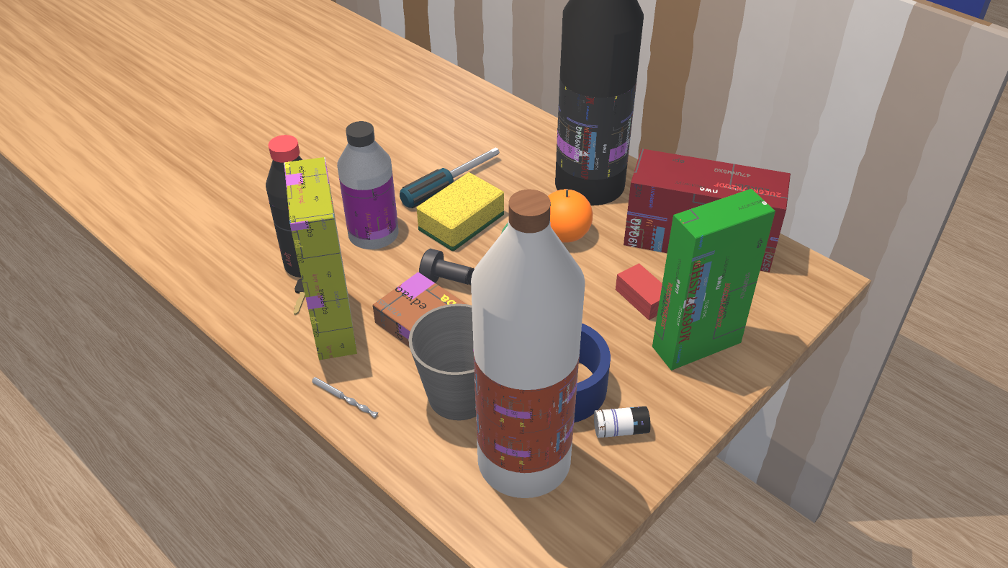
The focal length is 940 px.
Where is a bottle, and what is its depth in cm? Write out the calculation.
Location: (367, 189)
Edges: (340, 189), (392, 181)
Apparent size = sqrt((392 - 340)^2 + (189 - 181)^2) = 53 px
Physical size: about 5.8 cm
Distance = focal length * physical size / apparent size = 940 * 5.8 / 53 = 102.9 cm
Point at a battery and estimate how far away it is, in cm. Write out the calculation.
Location: (622, 422)
Edges: (594, 424), (649, 419)
Apparent size = sqrt((649 - 594)^2 + (424 - 419)^2) = 55 px
Physical size: about 5.3 cm
Distance = focal length * physical size / apparent size = 940 * 5.3 / 55 = 90.6 cm
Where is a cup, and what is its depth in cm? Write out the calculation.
Location: (446, 352)
Edges: (439, 306), (443, 416)
Apparent size = sqrt((443 - 439)^2 + (416 - 306)^2) = 110 px
Physical size: about 10.7 cm
Distance = focal length * physical size / apparent size = 940 * 10.7 / 110 = 91.4 cm
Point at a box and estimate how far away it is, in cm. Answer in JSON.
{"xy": [711, 277], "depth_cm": 88.5}
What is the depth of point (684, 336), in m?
0.93
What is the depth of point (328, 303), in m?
0.92
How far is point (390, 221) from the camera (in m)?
1.08
